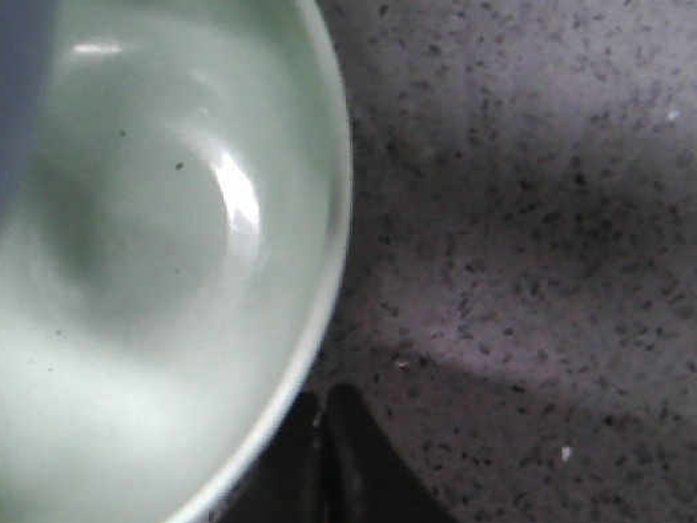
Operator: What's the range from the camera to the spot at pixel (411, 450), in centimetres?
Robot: Approximately 14.3 centimetres
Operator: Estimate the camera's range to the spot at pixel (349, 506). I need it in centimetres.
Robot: Approximately 7.8 centimetres
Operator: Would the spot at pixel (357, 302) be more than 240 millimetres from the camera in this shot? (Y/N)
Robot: N
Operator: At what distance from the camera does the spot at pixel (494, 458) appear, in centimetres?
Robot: Approximately 14.0 centimetres
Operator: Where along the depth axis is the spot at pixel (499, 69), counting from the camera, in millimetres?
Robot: Approximately 150 millimetres
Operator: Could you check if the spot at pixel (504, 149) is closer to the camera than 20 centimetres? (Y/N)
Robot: Y
